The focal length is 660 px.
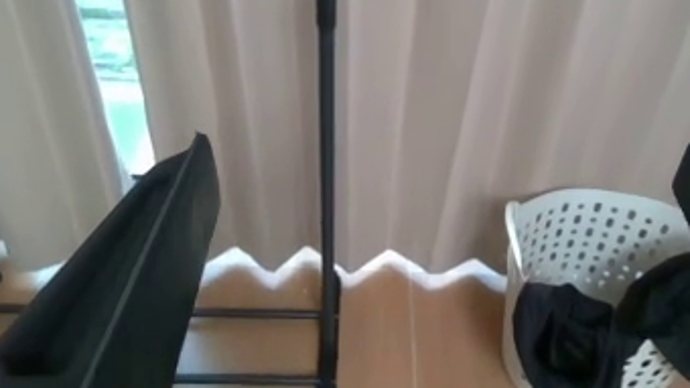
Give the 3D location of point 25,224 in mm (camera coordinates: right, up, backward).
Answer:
(-675, -65, -1450)

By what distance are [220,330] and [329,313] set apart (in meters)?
0.30

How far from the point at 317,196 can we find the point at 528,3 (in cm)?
59.9

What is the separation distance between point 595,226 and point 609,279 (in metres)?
0.15

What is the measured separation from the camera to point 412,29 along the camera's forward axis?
1.16 m

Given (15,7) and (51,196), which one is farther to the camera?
(51,196)

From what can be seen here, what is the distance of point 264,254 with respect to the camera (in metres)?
1.49

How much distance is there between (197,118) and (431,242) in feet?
1.85

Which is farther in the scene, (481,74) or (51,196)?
(51,196)

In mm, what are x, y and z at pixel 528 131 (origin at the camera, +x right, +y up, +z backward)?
(357, 123, -1268)

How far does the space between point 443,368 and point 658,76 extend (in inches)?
28.43

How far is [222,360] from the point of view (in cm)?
139.4

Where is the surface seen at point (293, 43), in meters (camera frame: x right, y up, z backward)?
(-0.092, 0.267, -1.191)

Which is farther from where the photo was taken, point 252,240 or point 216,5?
point 252,240

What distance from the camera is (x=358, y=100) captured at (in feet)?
3.94

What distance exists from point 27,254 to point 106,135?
40.2 cm

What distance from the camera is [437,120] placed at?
1.26 meters

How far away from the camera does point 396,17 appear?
3.700 ft

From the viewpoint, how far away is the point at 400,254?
1.56 m

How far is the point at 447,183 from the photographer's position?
1.34 meters

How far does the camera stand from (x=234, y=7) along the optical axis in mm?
1085

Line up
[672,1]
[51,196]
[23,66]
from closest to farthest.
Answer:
[672,1]
[23,66]
[51,196]

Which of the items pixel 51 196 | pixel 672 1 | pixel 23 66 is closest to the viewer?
pixel 672 1
